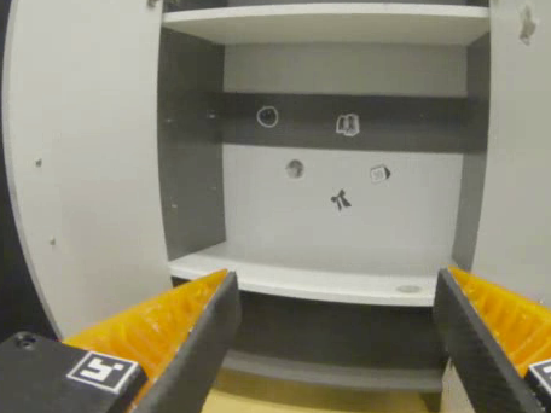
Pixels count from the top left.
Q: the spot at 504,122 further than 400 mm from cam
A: no
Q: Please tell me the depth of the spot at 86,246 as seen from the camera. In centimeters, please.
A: 36.0 cm
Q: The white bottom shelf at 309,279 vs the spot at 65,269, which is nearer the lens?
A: the spot at 65,269
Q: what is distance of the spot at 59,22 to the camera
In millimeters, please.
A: 262 mm
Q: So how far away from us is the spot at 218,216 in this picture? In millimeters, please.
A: 763 mm
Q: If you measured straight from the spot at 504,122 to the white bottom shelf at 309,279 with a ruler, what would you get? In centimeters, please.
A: 38.4 cm
